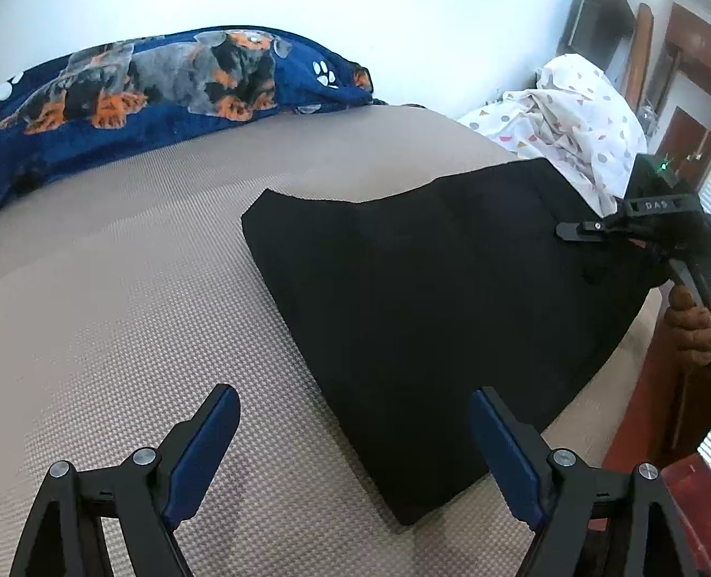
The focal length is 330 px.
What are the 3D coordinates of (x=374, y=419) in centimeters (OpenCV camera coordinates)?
(1.0, 6.9, 16.6)

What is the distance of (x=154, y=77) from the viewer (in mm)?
313

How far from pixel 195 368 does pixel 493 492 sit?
190mm

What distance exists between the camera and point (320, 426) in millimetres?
169

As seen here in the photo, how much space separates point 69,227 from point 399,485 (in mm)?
363

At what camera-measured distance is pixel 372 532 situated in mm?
132

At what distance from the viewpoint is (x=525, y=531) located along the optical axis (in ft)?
0.44

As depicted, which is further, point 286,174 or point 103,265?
point 286,174

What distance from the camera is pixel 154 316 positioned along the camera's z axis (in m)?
0.20

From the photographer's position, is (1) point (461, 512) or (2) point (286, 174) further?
(2) point (286, 174)

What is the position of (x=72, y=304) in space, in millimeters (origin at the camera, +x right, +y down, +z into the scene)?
(-216, 10, 186)

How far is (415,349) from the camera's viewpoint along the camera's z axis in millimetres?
189

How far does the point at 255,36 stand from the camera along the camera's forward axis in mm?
384

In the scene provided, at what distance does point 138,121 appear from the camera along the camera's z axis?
327 mm

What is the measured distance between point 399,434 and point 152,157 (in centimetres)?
42.4

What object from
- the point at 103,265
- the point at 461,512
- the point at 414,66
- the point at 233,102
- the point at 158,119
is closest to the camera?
the point at 461,512

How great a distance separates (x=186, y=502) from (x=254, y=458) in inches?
3.70

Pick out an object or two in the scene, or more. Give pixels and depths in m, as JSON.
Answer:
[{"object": "white spotted sheet", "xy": [582, 116], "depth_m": 0.732}, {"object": "blue dog-print blanket", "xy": [136, 84], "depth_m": 0.303}, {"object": "beige bed", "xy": [125, 342], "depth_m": 0.177}]
